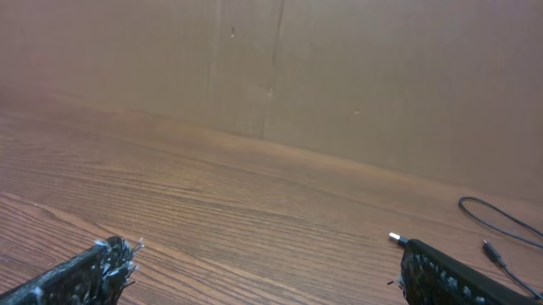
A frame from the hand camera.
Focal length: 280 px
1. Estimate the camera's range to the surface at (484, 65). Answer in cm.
It's roughly 49 centimeters from the lens.
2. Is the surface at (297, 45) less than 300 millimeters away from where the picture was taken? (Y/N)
N
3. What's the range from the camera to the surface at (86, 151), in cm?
Maybe 50 centimeters.
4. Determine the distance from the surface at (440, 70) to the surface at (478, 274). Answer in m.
It comes to 0.55 meters.
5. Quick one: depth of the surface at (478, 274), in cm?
Roughly 7 centimeters from the viewpoint.
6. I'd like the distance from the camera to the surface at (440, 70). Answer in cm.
Depth: 51 centimeters.
